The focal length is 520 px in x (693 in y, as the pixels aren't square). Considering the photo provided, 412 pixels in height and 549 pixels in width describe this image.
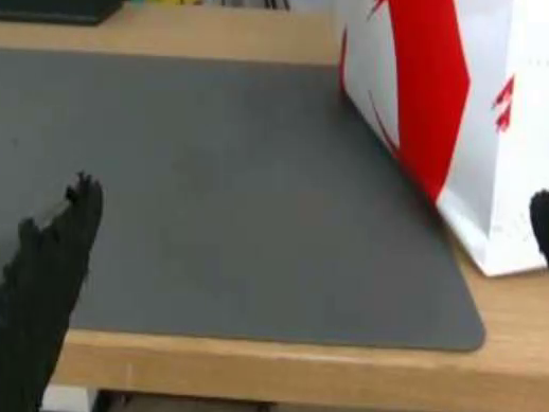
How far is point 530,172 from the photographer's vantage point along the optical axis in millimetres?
285

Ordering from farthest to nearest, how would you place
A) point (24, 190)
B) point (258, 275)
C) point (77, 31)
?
point (77, 31) > point (24, 190) > point (258, 275)

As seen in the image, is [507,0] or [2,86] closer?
[507,0]

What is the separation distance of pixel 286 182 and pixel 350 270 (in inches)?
3.77

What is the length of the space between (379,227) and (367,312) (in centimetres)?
7.5

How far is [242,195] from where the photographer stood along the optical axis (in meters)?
0.36

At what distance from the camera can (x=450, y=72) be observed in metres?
0.29

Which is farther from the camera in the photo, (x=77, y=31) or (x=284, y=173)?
(x=77, y=31)

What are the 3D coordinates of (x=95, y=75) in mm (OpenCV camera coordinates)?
(-188, -103, 545)

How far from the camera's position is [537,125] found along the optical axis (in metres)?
0.28

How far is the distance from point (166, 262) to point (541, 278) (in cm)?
22.2

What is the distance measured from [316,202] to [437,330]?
11.9cm

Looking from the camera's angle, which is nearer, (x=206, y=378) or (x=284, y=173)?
(x=206, y=378)

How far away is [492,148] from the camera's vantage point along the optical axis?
0.28 meters

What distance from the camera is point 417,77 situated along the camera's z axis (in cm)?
31.3

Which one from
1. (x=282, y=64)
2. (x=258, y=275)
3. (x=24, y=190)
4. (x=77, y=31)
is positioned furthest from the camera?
(x=77, y=31)

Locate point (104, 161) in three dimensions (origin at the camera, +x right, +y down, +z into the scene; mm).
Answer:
(-130, -26, 396)

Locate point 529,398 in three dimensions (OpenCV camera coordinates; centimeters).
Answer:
(12.9, 7.3, 25.9)

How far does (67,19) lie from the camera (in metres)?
0.71

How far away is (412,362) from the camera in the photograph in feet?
0.84

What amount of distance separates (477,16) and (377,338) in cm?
13.8

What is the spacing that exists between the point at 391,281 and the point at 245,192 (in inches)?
4.73

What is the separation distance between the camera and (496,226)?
0.29 meters
